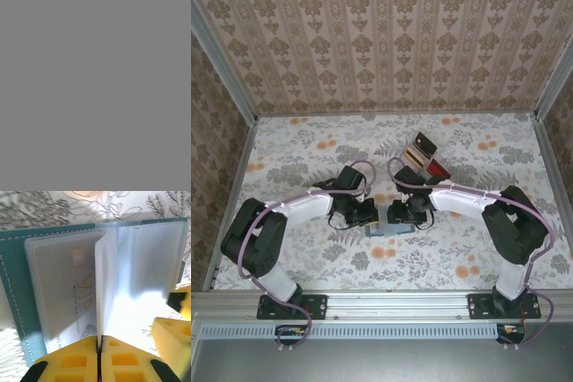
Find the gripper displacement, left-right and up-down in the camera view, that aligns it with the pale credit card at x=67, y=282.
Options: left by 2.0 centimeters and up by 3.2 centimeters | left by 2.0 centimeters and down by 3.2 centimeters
left by 2.0 centimeters and up by 3.2 centimeters
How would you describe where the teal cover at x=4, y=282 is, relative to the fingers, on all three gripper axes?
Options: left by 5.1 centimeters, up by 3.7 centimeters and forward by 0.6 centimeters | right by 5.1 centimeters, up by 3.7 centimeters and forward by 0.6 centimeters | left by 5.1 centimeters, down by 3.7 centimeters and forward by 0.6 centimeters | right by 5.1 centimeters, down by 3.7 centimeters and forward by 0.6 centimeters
left by 5.1 centimeters, up by 3.7 centimeters and forward by 0.6 centimeters
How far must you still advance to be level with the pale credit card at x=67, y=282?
1.8 centimeters
